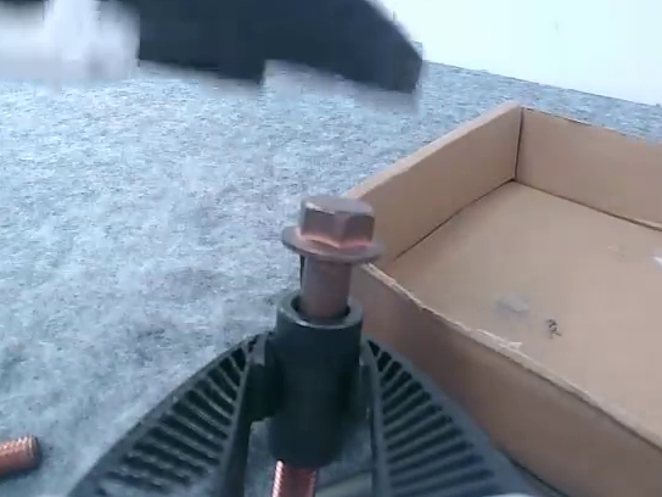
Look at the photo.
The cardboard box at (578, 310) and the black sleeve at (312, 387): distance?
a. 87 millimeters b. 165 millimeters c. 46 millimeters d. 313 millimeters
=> b. 165 millimeters
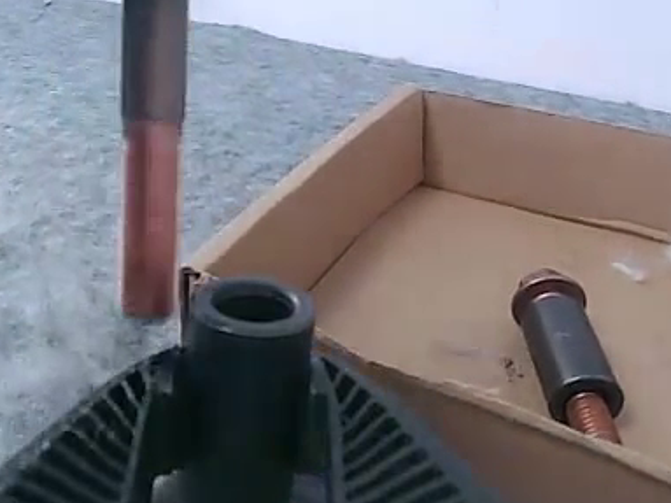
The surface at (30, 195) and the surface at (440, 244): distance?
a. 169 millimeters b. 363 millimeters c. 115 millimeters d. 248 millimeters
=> a. 169 millimeters
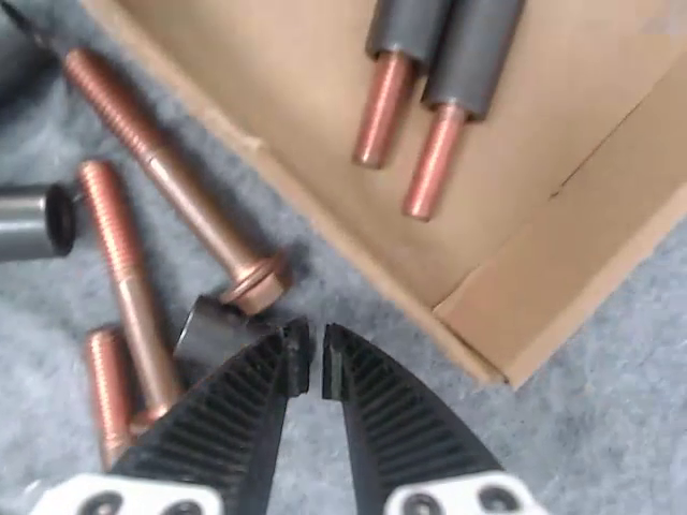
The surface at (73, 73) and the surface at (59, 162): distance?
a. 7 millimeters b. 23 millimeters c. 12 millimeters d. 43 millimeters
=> b. 23 millimeters
